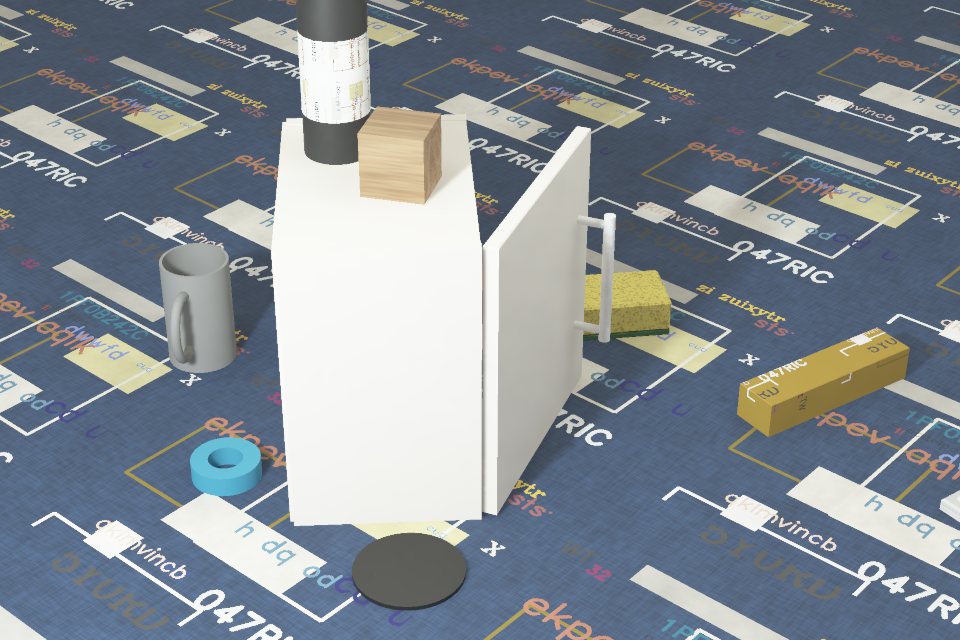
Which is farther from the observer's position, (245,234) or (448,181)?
(245,234)

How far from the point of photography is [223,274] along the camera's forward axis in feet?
5.585

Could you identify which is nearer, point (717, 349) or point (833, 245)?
point (717, 349)

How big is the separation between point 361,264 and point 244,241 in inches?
23.34

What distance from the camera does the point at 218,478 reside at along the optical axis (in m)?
1.563

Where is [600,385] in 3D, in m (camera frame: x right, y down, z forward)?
(0.119, 0.064, 1.723)

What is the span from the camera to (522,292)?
1486 mm

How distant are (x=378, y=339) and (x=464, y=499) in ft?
0.600

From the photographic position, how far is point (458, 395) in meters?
1.473

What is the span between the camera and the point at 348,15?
145.7cm

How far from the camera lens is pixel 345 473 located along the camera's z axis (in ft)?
4.951

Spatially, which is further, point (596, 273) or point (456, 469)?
point (596, 273)

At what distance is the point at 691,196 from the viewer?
6.755ft

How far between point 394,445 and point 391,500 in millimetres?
59

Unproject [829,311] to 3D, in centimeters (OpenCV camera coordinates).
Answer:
(36.8, -0.9, 184.1)

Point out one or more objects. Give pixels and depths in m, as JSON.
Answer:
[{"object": "coaster", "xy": [409, 571], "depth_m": 1.478}, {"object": "mug", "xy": [198, 307], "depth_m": 1.701}]

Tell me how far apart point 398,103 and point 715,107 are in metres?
0.411

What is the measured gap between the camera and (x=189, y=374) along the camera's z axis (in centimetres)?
173.9
